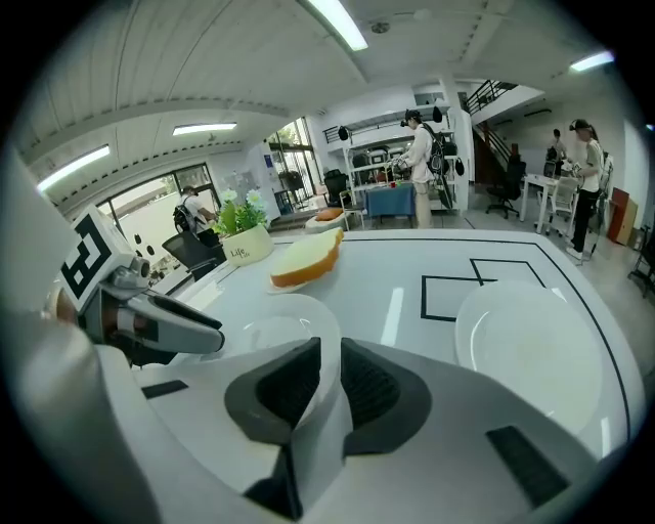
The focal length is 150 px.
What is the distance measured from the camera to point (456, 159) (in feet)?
5.637

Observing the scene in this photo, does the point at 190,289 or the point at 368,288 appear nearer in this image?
the point at 368,288

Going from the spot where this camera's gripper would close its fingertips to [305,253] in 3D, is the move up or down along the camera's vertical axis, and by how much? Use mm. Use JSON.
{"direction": "up", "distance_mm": 69}

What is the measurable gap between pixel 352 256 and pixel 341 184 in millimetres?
3491

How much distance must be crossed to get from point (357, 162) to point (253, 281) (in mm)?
3083

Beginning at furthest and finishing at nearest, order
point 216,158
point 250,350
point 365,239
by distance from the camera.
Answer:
point 216,158 → point 365,239 → point 250,350

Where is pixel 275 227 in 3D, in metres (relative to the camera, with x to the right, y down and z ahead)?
(-1.577, -1.031, 4.185)

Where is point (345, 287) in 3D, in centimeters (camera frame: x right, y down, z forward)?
(1.9, 3.1, 19.9)

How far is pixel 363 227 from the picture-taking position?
7.983 ft

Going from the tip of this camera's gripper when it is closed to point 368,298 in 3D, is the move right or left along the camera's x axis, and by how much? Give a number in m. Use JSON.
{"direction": "right", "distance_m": 0.051}

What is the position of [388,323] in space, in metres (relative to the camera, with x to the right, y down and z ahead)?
(0.055, 0.058, 0.136)

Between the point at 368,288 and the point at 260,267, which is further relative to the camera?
the point at 260,267

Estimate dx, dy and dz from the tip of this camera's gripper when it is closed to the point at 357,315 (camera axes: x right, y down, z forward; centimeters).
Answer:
(3.5, 0.1, 4.8)

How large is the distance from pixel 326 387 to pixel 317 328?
50 mm

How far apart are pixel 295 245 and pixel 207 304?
0.696 ft

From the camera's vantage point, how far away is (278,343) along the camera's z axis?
0.424 ft

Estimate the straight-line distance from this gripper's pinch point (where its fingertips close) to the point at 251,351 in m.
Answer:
0.082

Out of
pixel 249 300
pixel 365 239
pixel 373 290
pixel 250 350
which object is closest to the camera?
pixel 250 350

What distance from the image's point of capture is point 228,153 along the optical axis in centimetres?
331.0

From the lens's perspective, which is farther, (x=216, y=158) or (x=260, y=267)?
(x=216, y=158)

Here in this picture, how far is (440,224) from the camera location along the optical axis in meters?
2.053

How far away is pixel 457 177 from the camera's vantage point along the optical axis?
2.069 m

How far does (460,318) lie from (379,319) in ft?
0.257

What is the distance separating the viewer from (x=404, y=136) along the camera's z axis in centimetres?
195.2

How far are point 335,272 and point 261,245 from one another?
0.224 meters

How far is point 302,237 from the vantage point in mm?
434

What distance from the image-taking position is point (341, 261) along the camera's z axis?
259 millimetres
